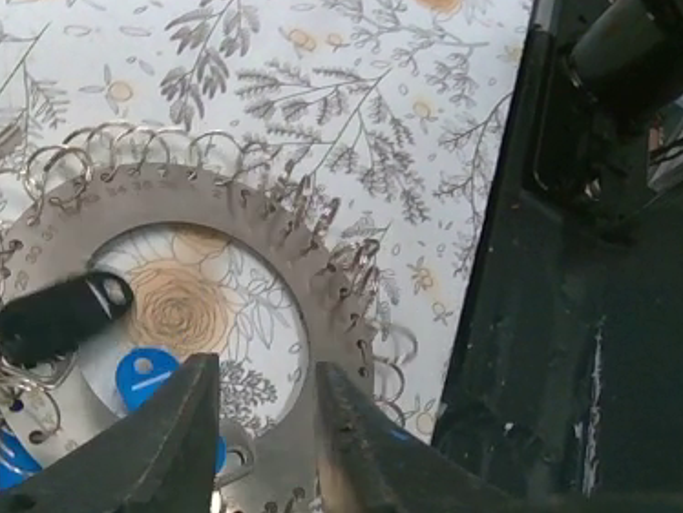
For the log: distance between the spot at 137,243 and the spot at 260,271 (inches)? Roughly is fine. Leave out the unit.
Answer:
2
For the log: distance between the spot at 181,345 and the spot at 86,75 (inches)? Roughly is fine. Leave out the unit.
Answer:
5
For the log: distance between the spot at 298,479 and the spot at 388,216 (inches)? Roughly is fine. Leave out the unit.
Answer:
5
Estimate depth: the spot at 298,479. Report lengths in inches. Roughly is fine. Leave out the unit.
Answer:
9
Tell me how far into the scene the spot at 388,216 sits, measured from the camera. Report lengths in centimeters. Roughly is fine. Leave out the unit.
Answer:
32
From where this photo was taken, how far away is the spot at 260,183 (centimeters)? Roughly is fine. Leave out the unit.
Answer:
29
